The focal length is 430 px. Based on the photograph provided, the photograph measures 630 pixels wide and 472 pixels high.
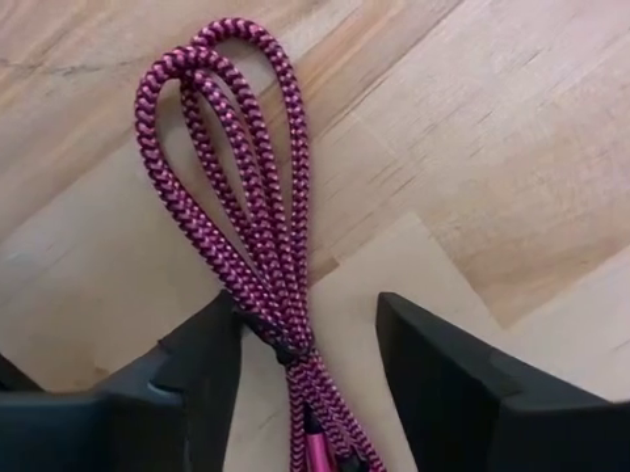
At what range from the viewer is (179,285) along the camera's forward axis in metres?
0.113

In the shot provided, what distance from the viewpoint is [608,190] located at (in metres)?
0.121

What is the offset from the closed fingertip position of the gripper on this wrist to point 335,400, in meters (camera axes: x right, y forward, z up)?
(0.004, 0.004, -0.024)

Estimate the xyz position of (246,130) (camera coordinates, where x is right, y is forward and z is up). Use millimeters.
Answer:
(-16, 99, 25)

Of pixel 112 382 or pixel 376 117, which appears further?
pixel 376 117

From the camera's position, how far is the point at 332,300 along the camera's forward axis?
0.395 feet

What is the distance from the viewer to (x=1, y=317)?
0.356 feet

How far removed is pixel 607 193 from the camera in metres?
0.122

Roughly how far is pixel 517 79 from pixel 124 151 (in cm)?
9.9

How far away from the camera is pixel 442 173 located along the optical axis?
0.374ft

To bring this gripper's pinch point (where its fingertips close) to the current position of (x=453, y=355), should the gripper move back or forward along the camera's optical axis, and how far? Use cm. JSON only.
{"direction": "back", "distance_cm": 3.8}

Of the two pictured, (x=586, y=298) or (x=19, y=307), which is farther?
(x=586, y=298)

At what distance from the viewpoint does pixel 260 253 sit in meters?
0.103

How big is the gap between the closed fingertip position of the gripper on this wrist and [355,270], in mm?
17

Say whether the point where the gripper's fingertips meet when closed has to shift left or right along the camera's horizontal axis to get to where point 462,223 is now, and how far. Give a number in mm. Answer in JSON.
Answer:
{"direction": "right", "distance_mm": 39}

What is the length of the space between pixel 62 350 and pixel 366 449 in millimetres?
90

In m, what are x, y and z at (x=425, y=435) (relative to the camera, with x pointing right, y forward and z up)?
(0.021, 0.081, -0.038)

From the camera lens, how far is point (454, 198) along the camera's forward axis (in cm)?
11.6

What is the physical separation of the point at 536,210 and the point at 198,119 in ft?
0.303

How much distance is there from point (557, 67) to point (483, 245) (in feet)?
0.157

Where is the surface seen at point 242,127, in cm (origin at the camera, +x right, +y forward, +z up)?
(-1.7, 9.7, 2.5)

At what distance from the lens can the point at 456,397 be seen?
0.070m

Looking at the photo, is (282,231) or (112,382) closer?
(112,382)

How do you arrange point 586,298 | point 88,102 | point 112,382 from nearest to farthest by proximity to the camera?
point 112,382 → point 88,102 → point 586,298

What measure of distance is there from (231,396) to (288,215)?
0.145ft

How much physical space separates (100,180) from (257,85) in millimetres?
46

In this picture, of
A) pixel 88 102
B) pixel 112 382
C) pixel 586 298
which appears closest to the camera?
pixel 112 382
